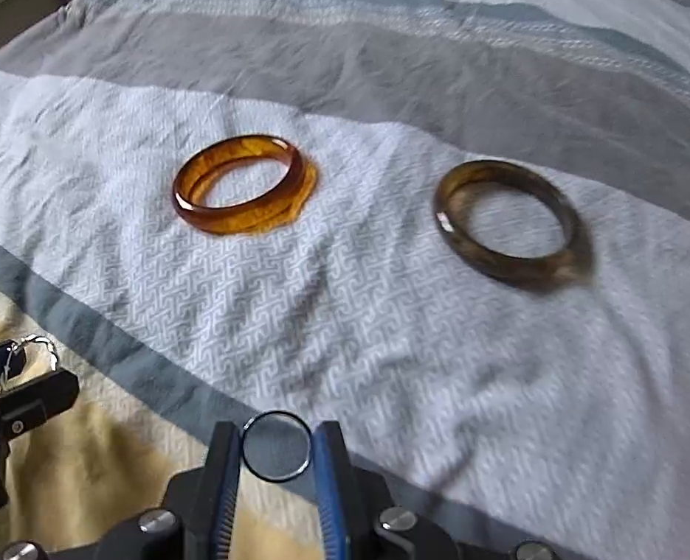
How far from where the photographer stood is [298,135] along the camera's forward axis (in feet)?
0.88

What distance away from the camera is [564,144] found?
0.24 metres

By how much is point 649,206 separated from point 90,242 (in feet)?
1.04

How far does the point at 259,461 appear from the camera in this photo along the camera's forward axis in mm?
158

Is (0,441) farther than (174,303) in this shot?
No

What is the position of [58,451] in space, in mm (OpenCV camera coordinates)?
(-125, 75, 160)

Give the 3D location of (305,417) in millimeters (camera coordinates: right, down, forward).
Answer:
(-14, 52, 165)

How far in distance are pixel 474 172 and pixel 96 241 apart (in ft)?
0.69

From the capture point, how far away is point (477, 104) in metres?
0.27

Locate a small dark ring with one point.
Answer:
(276, 447)

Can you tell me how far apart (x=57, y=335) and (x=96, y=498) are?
0.297 feet

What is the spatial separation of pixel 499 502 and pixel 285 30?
0.40 meters

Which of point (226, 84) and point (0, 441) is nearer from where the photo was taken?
point (0, 441)

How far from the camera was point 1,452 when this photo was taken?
0.365ft

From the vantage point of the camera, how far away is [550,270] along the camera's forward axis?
190mm

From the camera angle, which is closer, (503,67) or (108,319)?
(108,319)

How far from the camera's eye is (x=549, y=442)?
0.15 m

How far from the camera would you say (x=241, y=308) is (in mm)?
196
